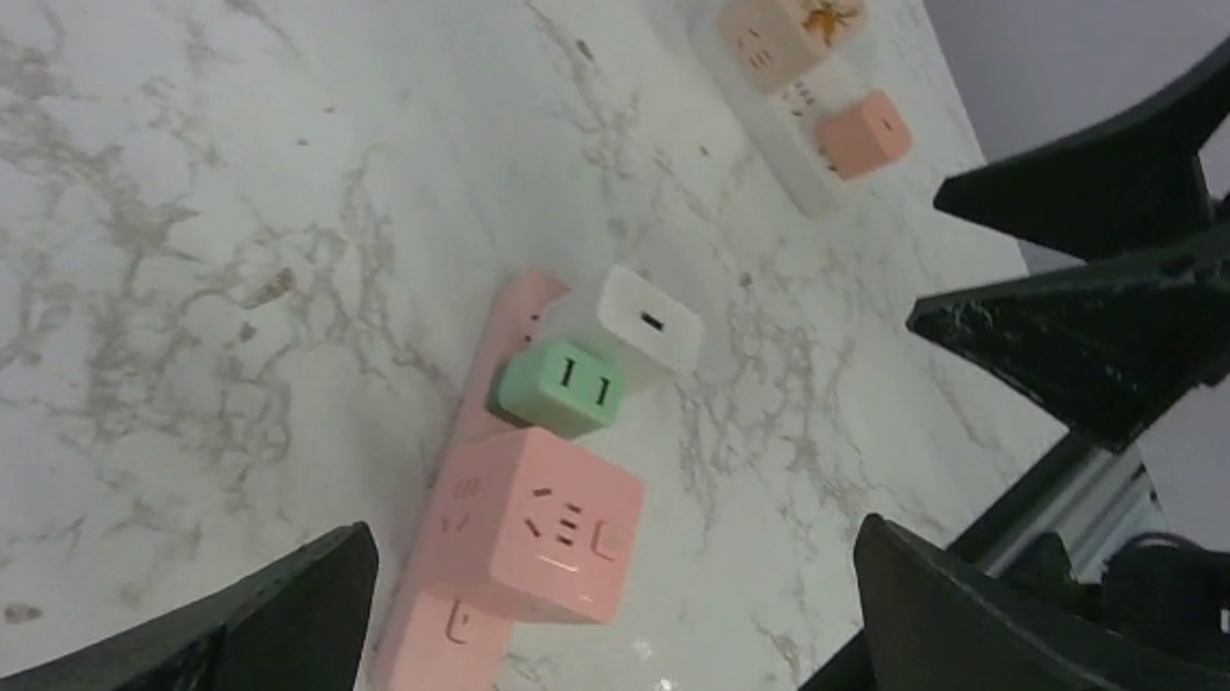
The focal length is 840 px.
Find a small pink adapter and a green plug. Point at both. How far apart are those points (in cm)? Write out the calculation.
Small pink adapter: at (531, 520), depth ≈ 29.8 cm
Green plug: at (555, 386), depth ≈ 33.5 cm
Offset across the image ≈ 5.0 cm
Depth offset = 33.5 - 29.8 = 3.7 cm
Straight-line distance = √(offset across the image² + depth offset²) = √(5.0² + 3.7²) = 6.2 cm
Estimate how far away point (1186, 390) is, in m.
0.256
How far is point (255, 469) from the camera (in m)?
0.331
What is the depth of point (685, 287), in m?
0.488
